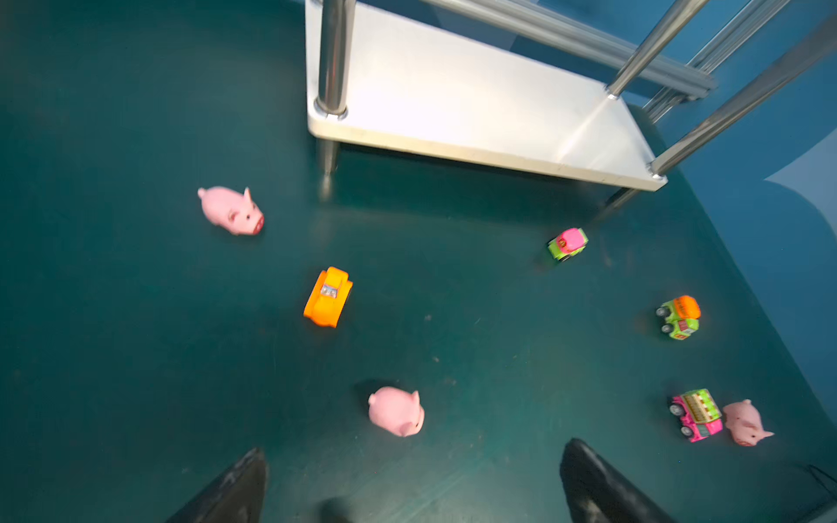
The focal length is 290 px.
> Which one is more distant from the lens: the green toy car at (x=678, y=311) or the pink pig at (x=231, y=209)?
the green toy car
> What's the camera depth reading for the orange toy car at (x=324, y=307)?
23.9 centimeters
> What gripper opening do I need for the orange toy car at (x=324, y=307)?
2.8 centimeters
